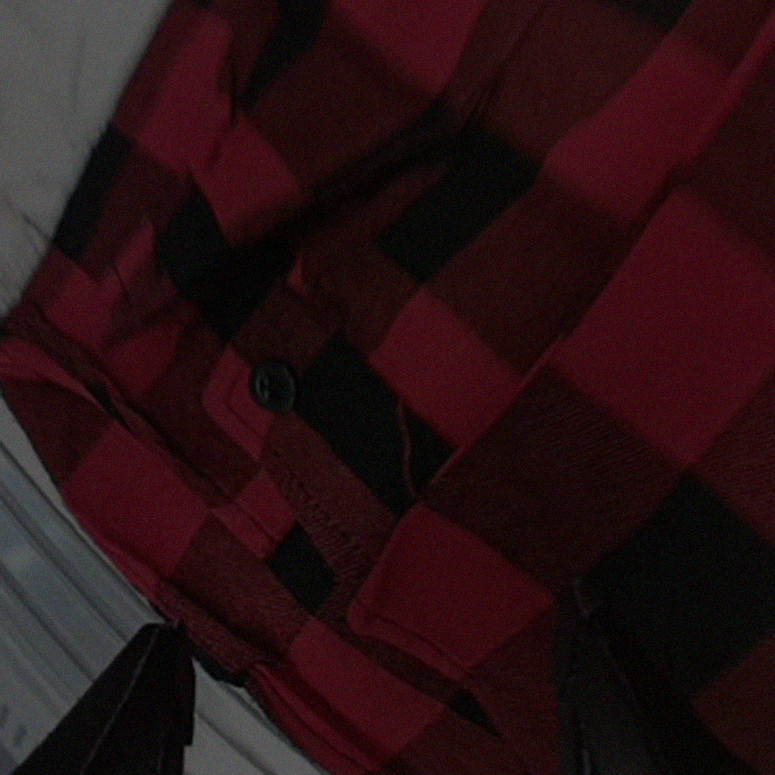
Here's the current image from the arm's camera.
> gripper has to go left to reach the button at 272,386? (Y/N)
Y.
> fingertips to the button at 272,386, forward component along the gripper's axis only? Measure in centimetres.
About 7.5 centimetres.
